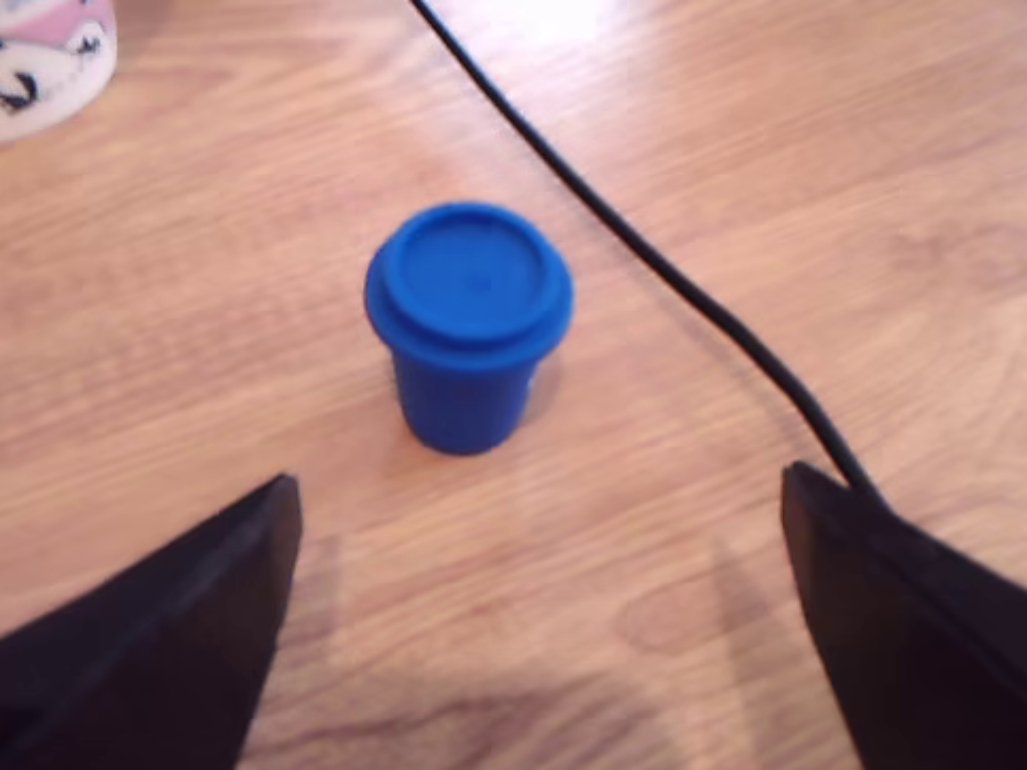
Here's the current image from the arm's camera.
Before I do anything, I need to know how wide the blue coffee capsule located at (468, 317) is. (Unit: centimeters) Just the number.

3.2

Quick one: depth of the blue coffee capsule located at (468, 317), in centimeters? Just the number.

15.6

